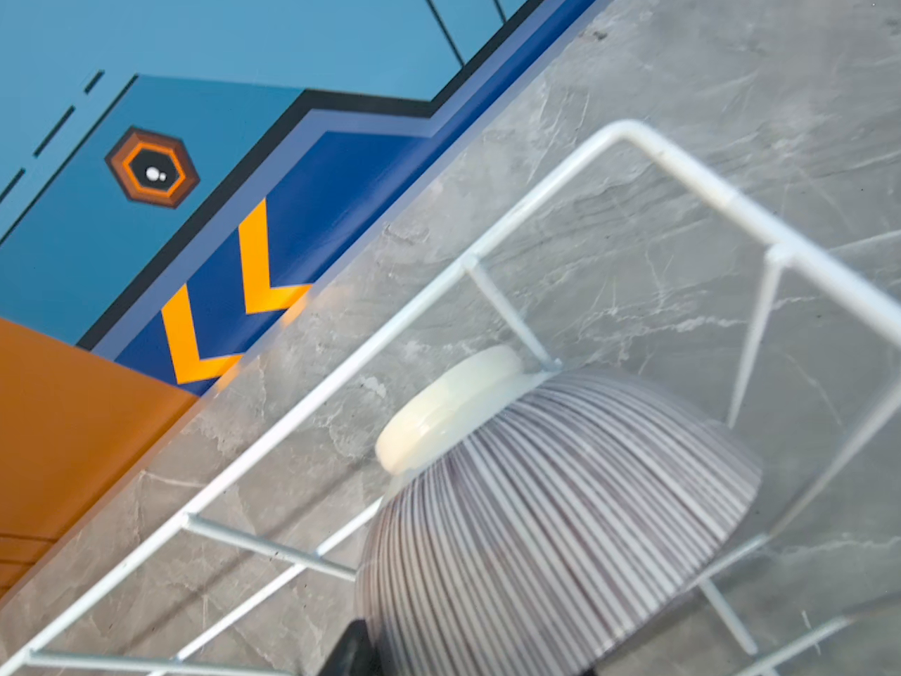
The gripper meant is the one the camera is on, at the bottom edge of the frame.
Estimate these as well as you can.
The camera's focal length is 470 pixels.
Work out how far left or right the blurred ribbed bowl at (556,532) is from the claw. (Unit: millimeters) 18 right
